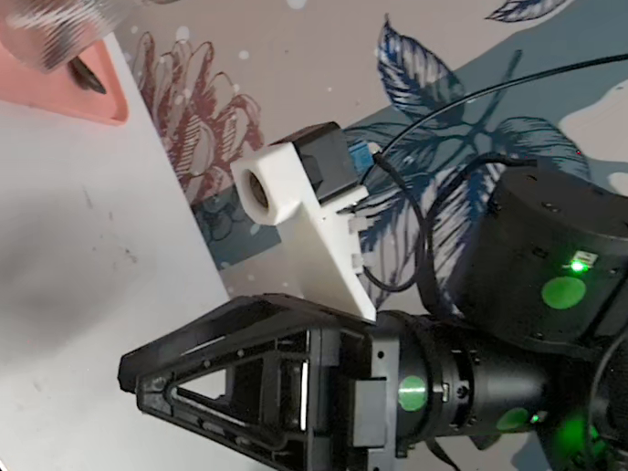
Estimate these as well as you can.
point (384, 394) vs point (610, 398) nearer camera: point (384, 394)
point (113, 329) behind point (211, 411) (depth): 19.2 cm
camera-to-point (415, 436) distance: 31.7 cm
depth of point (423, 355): 32.2 cm
